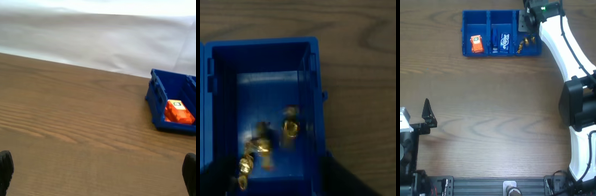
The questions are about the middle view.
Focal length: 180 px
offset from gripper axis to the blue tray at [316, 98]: Right 3 centimetres, then up 1 centimetre.
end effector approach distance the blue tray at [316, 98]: 6 centimetres.
